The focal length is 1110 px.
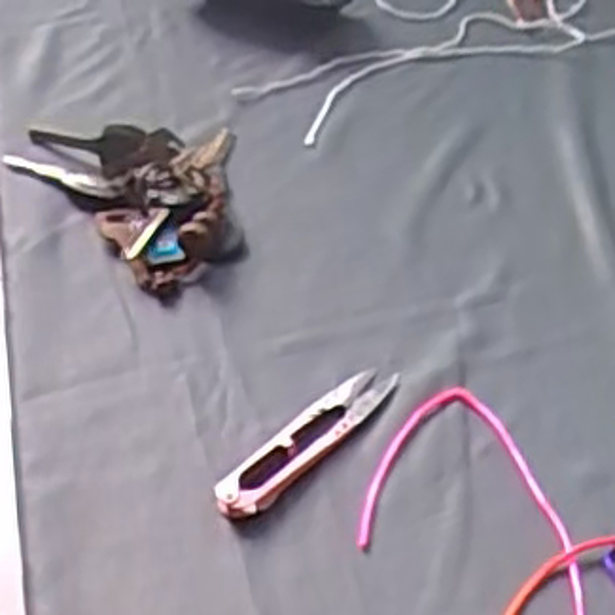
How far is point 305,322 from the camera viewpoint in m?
0.544

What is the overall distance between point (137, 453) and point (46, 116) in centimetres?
26.3

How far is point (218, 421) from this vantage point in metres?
0.494

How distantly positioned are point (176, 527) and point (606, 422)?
7.76 inches

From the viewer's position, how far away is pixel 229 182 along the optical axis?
616mm

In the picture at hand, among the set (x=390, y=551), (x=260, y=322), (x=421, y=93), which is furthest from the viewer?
(x=421, y=93)

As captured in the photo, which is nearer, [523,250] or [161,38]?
[523,250]

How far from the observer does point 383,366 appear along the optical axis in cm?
51.6

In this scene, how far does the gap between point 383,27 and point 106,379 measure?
0.354 meters

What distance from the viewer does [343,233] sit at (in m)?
0.589

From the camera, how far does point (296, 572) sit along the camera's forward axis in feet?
1.427

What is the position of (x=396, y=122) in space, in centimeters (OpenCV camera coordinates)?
(5.3, -10.9, 66.4)

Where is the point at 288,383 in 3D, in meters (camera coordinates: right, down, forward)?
(-0.009, 0.035, 0.509)

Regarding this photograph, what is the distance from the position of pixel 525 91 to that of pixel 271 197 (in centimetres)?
18.8

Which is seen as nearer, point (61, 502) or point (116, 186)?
point (61, 502)

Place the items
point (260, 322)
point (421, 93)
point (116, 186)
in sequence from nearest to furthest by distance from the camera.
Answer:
point (260, 322), point (116, 186), point (421, 93)

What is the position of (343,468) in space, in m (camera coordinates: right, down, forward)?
(0.015, 0.069, 0.472)

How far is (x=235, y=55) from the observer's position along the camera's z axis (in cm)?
71.1

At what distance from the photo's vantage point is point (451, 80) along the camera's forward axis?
70.6cm

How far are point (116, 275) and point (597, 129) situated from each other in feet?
0.977

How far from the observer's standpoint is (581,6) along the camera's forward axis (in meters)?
0.769

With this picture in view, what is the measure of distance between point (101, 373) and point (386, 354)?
132 millimetres

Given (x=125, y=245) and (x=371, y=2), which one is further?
(x=371, y=2)
